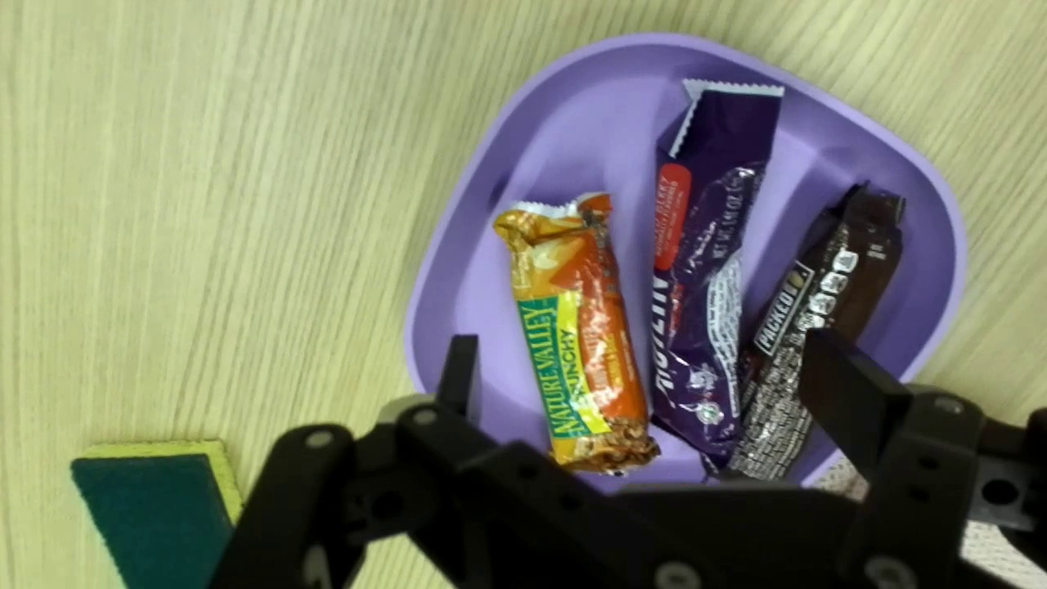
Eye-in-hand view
Checking the green sponge against the purple-wrapped bar located at <707, 270>, the farther from the camera turns out to be the green sponge.
Taking depth into account, the orange Nature Valley bar located at <584, 352> and the dark brown bar located at <850, 270> are four inches apart.
From where the picture was taken, the orange Nature Valley bar located at <584, 352> is about nine inches away.
